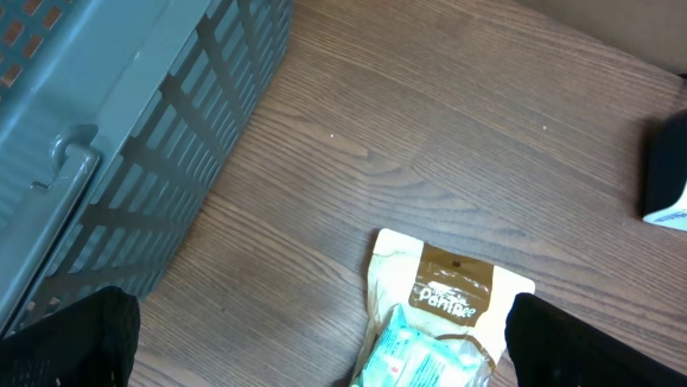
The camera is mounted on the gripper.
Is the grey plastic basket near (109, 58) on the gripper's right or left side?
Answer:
Left.
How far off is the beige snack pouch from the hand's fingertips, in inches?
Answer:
12 in.
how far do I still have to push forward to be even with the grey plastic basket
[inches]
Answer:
15 in.
